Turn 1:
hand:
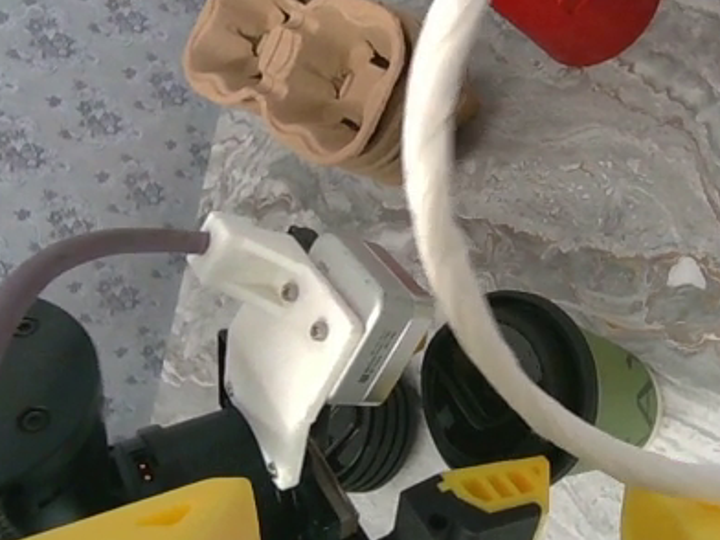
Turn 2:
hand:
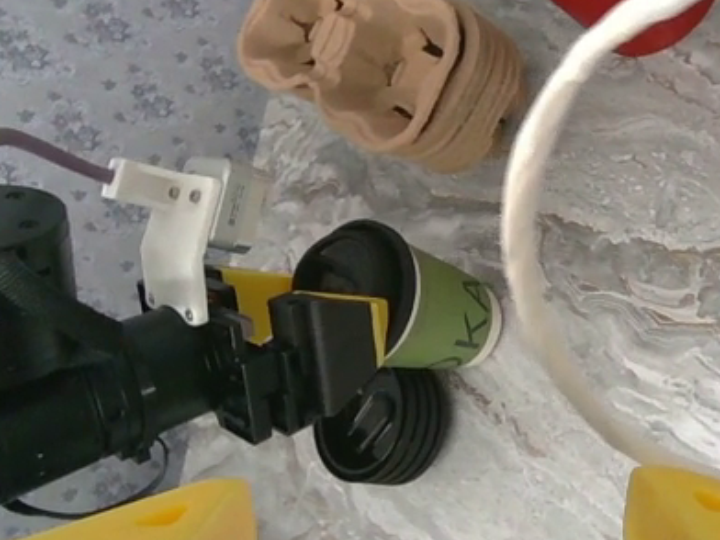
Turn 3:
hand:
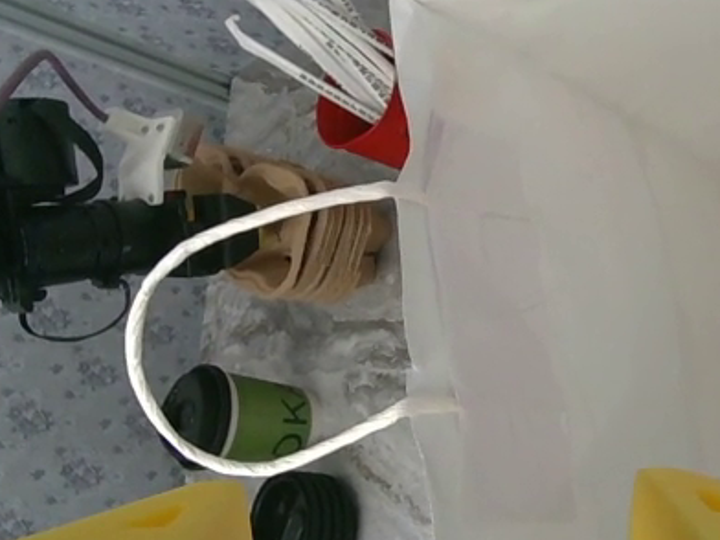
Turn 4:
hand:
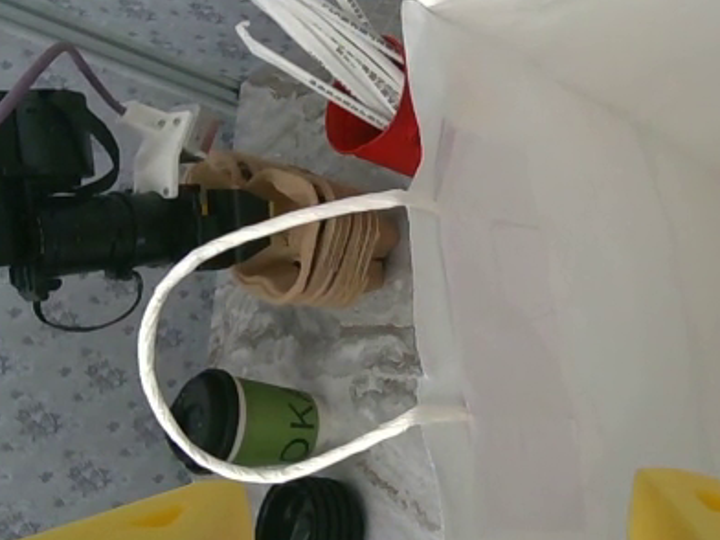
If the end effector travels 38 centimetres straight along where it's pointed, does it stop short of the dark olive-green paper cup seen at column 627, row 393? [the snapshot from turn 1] No
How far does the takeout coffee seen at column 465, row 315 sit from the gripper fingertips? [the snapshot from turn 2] From the end effector fingertips to the takeout coffee seen at column 465, row 315 it is 35.6 centimetres.
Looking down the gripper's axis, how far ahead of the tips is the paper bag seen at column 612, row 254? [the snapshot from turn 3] The forward offset of the paper bag seen at column 612, row 254 from the gripper's fingertips along the approach axis is 17.6 centimetres.
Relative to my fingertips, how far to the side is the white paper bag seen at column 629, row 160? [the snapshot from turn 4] The lateral offset of the white paper bag seen at column 629, row 160 from the gripper fingertips is 8.6 centimetres right.
